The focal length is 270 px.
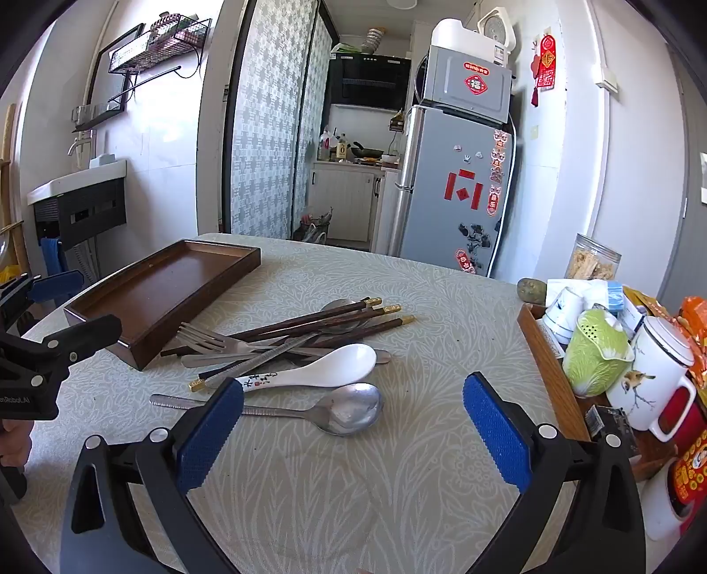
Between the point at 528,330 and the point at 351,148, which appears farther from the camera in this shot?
the point at 351,148

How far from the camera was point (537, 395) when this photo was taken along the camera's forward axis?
220 millimetres

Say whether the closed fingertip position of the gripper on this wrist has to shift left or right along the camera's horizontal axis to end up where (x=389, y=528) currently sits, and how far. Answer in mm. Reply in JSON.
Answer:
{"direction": "right", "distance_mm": 20}

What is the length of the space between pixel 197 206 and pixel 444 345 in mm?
821

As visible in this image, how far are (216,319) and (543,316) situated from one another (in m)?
0.44

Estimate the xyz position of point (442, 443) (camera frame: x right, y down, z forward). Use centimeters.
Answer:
(6.7, 10.9, 17.5)

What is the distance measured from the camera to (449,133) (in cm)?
75.4

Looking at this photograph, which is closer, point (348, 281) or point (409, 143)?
point (348, 281)

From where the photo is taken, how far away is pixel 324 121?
86.22 inches

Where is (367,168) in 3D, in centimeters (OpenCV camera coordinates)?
(11.9, -104.9, 201.8)

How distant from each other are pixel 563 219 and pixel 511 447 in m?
0.87

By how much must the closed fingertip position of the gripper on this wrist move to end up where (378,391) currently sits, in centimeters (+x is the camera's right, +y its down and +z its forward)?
(1.7, 3.1, 5.9)

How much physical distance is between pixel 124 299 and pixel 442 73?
104.7 centimetres

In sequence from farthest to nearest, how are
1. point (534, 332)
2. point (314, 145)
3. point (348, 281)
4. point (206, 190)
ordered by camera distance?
point (314, 145) → point (206, 190) → point (348, 281) → point (534, 332)

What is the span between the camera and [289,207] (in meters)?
1.79

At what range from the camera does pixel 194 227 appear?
2.489 feet

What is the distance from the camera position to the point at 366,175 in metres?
2.04

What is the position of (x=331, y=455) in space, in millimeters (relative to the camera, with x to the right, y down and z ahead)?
(-15, 107, 161)

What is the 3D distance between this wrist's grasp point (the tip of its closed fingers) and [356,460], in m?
0.08

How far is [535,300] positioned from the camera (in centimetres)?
39.8

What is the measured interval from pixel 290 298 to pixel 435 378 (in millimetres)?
203

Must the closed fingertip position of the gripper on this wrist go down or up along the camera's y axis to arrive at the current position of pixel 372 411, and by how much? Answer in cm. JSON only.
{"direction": "down", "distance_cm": 4.2}

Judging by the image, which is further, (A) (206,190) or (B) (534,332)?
(A) (206,190)

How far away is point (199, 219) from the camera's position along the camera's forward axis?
762mm

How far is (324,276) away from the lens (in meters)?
0.41

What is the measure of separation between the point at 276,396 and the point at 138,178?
100.3 centimetres

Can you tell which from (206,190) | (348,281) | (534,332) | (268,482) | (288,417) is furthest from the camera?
(206,190)
